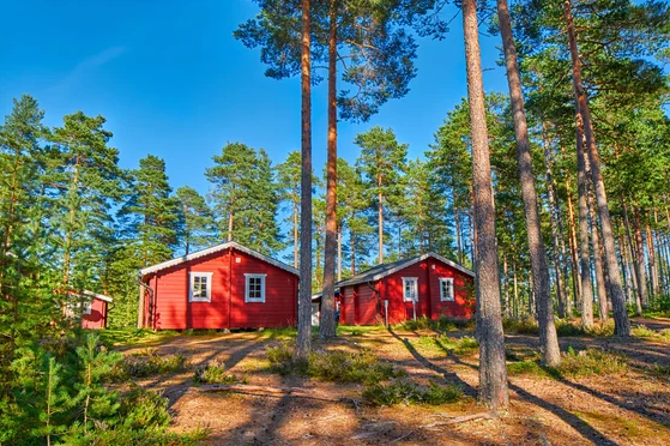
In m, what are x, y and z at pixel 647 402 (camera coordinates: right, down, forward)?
(5.13, 2.94, 6.12)

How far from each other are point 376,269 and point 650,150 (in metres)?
18.6

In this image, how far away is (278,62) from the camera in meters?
15.0

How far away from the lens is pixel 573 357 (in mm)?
8461

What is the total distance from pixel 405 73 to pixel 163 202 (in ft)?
92.5

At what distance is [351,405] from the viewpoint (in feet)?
20.5

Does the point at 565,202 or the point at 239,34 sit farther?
the point at 565,202

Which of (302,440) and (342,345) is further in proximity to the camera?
(342,345)

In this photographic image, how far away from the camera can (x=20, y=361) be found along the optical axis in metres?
3.59

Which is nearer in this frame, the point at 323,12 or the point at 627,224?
the point at 323,12

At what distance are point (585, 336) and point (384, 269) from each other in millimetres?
13704

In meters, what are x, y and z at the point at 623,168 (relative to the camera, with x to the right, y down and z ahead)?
(17.38, -3.27, 22.68)

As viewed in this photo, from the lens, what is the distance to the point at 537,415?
5.59m

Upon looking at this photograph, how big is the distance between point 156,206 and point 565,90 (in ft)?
108

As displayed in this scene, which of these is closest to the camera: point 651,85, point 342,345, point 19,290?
point 19,290

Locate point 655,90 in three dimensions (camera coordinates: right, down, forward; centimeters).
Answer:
(1262, -522, 1488)

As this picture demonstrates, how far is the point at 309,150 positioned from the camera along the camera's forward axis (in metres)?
10.7

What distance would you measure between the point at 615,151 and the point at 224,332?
90.1ft

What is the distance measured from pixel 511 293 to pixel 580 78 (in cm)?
3991

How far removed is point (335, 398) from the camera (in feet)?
21.1

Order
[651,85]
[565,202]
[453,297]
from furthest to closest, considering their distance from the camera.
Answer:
1. [565,202]
2. [453,297]
3. [651,85]

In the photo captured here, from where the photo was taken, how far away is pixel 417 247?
49.9m

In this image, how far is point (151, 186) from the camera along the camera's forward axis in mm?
36046
